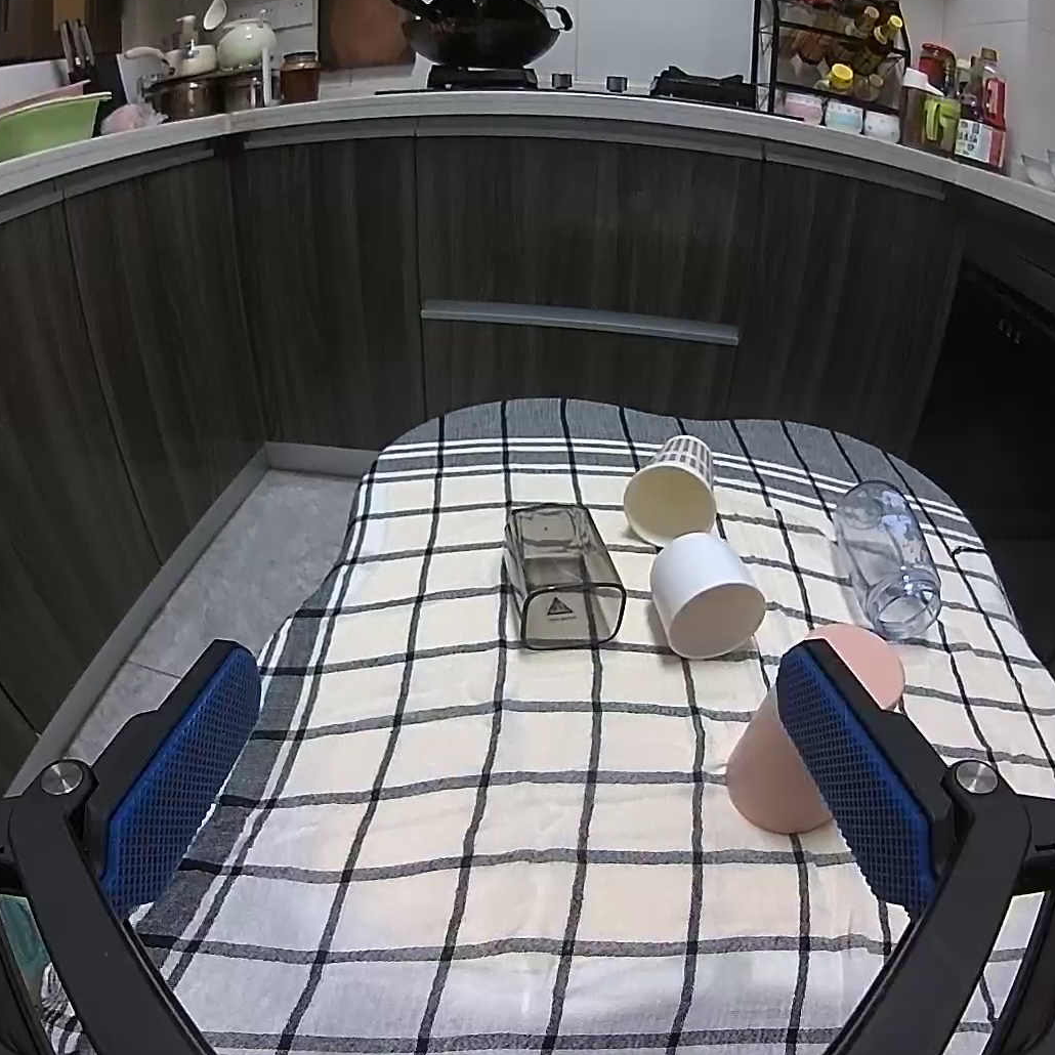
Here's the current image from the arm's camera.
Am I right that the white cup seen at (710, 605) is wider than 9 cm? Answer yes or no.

no

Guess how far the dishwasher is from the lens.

64.1 cm

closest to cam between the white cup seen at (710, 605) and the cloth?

the cloth

